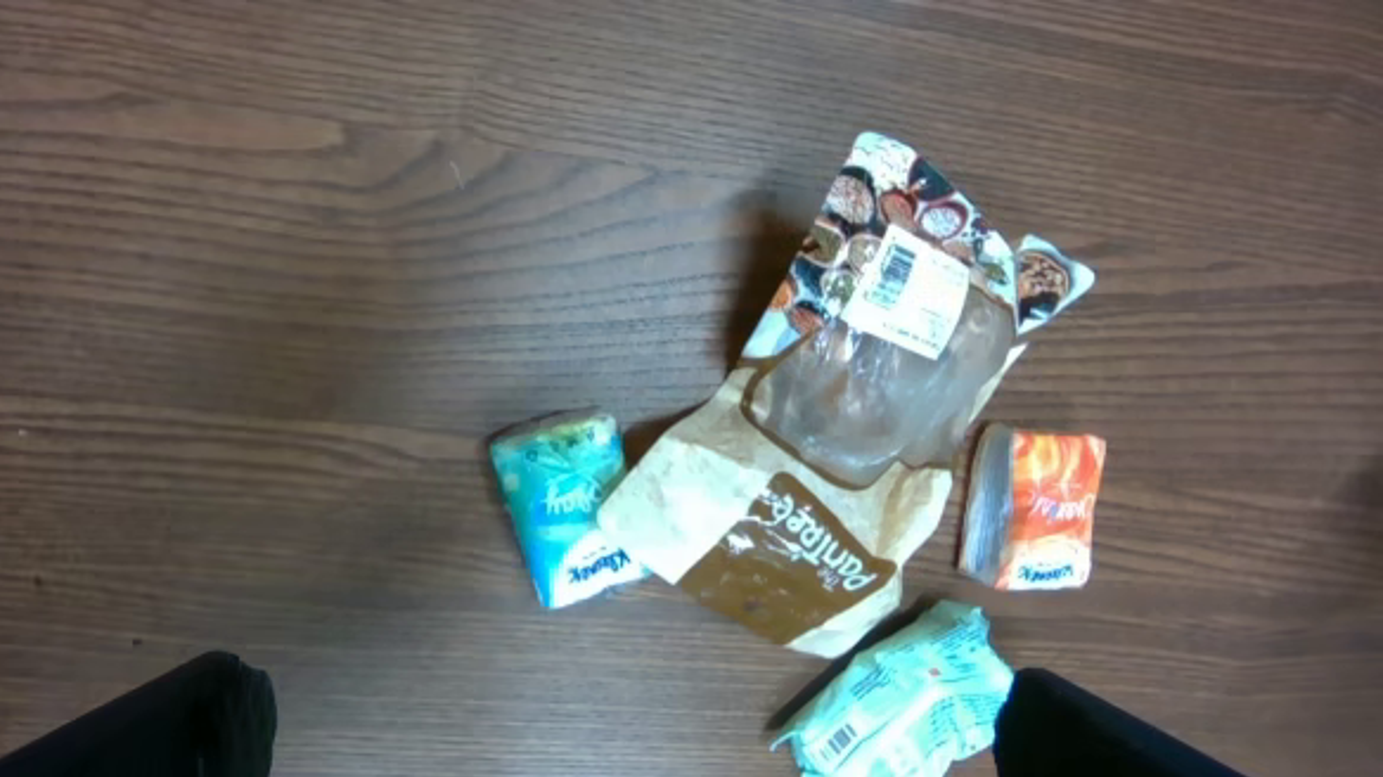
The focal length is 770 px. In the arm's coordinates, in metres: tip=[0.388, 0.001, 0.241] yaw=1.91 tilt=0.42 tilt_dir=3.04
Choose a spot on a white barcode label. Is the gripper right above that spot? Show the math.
White barcode label: at (912, 285)
Going straight down, the gripper lands at: (522, 472)
Error right in the image ≈ 0.145 m
Error up in the image ≈ 0.075 m
Image right, in the arm's axes = (cos(yaw), sin(yaw)) = (cos(1.91), sin(1.91)) = (-0.333, 0.943)
Image up, in the arm's axes = (-sin(yaw), cos(yaw)) = (-0.943, -0.333)
Move = error right × image right + error up × image up = 0.145 × (-0.333, 0.943) + 0.075 × (-0.943, -0.333) = (-0.119, 0.112) m
New position = tip + move = (0.388, 0.001) + (-0.119, 0.112) = (0.269, 0.113) m
Length of the move = √((-0.119)² + 0.112²) = 0.163 m
Lined up (within 0.02 m)? 0.163 ≥ 0.02, so no
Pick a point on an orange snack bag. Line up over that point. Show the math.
Orange snack bag: at (1038, 470)
Going straight down, the gripper lands at: (522, 472)
Error right in the image ≈ 0.234 m
Error up in the image ≈ -0.002 m
Image right, in the arm's axes = (cos(yaw), sin(yaw)) = (cos(1.91), sin(1.91)) = (-0.333, 0.943)
Image up, in the arm's axes = (-sin(yaw), cos(yaw)) = (-0.943, -0.333)
Move = error right × image right + error up × image up = 0.234 × (-0.333, 0.943) + (-0.002) × (-0.943, -0.333) = (-0.076, 0.221) m
New position = tip + move = (0.388, 0.001) + (-0.076, 0.221) = (0.312, 0.222) m
Length of the move = √((-0.076)² + 0.221²) = 0.234 m
Already lined up (within 0.02 m)? 0.234 ≥ 0.02, so no
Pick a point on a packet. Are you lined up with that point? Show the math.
Packet: at (901, 718)
Going straight down, the gripper lands at: (522, 472)
Error right in the image ≈ 0.176 m
Error up in the image ≈ -0.119 m
Image right, in the arm's axes = (cos(yaw), sin(yaw)) = (cos(1.91), sin(1.91)) = (-0.333, 0.943)
Image up, in the arm's axes = (-sin(yaw), cos(yaw)) = (-0.943, -0.333)
Move = error right × image right + error up × image up = 0.176 × (-0.333, 0.943) + (-0.119) × (-0.943, -0.333) = (0.054, 0.206) m
New position = tip + move = (0.388, 0.001) + (0.054, 0.206) = (0.442, 0.207) m
Length of the move = √(0.054² + 0.206²) = 0.213 m
Lined up (within 0.02 m)? 0.213 ≥ 0.02, so no
